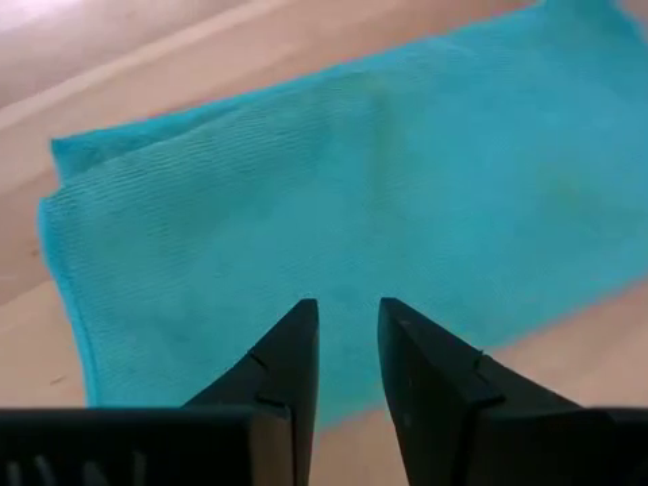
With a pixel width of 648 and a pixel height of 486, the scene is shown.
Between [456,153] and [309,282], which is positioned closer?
[309,282]

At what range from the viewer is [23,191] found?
181mm

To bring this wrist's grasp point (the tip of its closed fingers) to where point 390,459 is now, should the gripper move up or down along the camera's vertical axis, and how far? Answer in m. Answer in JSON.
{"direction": "down", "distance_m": 0.054}

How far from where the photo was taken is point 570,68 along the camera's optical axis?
8.92 inches

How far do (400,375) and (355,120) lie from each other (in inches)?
5.79

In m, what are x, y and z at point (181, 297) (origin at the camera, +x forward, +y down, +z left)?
(0.165, 0.021, 0.055)

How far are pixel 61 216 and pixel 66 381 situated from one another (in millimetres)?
65

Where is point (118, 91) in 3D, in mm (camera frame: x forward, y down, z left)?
(205, -73, 99)

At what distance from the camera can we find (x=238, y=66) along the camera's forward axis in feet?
0.709

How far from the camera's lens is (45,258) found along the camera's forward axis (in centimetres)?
16.8

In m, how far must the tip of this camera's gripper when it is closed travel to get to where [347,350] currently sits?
0.056

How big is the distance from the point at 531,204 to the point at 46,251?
0.666 feet

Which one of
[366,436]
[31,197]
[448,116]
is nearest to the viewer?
[366,436]

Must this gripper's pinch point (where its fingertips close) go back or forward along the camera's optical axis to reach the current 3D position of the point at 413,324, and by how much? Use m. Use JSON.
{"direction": "back", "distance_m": 0.021}

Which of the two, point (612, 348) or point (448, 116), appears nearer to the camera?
point (612, 348)

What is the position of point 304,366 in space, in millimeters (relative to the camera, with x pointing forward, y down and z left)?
(73, 21, 3)

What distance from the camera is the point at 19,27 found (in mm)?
218

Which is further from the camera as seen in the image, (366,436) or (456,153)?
(456,153)

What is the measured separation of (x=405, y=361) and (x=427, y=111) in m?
0.159

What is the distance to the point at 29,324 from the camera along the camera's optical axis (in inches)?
6.23

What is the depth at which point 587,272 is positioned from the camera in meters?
0.182

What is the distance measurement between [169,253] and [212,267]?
19mm

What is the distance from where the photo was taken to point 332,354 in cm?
16.1

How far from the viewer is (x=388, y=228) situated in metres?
0.184

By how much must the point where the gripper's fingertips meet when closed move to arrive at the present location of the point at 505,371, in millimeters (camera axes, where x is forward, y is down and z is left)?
(-41, 0, -24)

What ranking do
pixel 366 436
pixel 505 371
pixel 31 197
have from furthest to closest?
1. pixel 31 197
2. pixel 366 436
3. pixel 505 371

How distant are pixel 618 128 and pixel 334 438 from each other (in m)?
0.194
